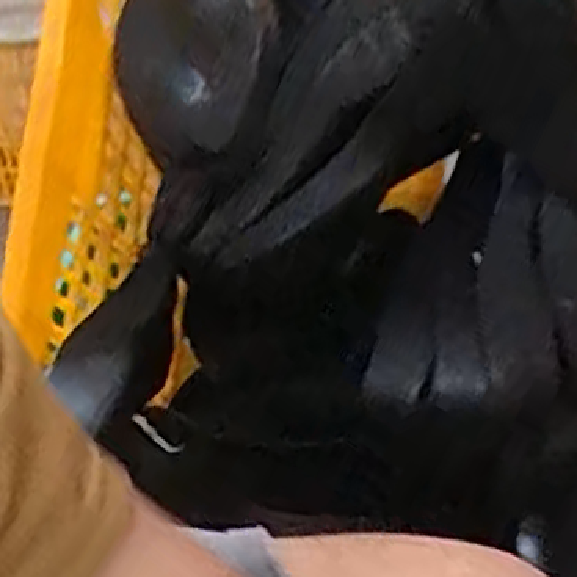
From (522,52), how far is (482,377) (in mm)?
235

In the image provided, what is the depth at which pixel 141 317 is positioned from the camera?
82.1 cm

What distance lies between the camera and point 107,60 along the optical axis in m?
0.751

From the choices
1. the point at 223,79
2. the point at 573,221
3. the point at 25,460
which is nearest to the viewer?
the point at 25,460

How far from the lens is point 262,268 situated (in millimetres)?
859

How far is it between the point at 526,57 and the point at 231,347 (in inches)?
12.48

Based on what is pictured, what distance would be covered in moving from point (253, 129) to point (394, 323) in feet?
0.685

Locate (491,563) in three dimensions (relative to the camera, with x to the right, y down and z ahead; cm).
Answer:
(8.4, 11.4, 42.9)

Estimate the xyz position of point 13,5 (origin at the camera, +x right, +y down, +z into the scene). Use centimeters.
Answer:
(-40.0, -41.1, 148.3)

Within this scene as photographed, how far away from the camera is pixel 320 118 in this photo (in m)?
0.846

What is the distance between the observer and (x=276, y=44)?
2.350ft

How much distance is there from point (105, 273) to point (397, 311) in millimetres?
235

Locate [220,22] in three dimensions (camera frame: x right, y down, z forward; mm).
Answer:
(-48, -184, 723)

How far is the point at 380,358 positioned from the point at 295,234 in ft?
0.404

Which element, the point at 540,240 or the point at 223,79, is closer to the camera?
the point at 223,79

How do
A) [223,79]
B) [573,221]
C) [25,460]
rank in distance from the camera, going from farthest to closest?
[573,221] → [223,79] → [25,460]

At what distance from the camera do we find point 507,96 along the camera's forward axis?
0.791 m

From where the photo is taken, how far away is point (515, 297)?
2.744 feet

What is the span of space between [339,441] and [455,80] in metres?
0.299

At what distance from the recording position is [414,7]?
768mm

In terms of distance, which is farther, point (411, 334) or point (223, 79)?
point (411, 334)

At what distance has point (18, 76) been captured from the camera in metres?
1.489

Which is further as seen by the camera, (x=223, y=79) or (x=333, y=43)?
(x=333, y=43)
